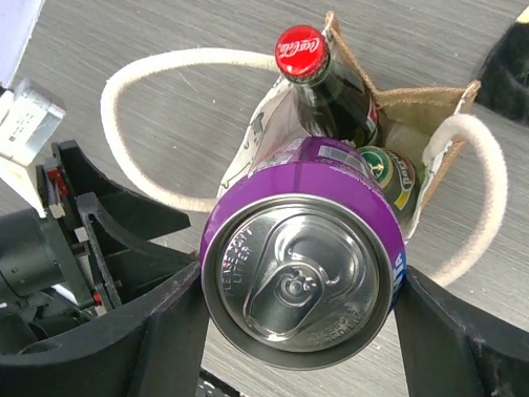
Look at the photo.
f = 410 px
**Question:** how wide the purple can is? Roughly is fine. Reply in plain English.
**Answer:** I'd say 0.06 metres.

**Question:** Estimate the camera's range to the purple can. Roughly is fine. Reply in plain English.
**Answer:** 0.11 metres.

